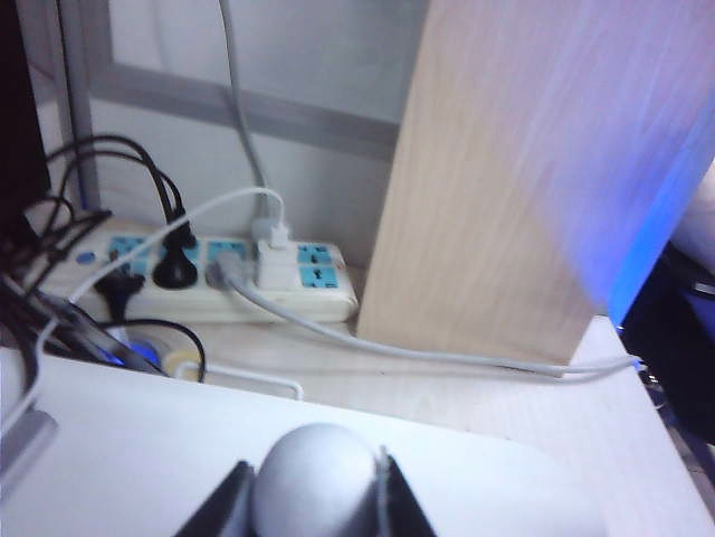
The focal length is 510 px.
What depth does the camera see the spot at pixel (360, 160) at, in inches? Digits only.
20.3
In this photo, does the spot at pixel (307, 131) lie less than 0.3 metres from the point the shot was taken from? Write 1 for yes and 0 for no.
0
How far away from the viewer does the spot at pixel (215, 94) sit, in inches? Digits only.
19.5
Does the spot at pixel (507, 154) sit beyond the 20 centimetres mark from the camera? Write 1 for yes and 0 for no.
1
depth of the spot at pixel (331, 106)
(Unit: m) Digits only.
0.501
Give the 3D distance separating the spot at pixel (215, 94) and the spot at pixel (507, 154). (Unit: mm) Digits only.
291
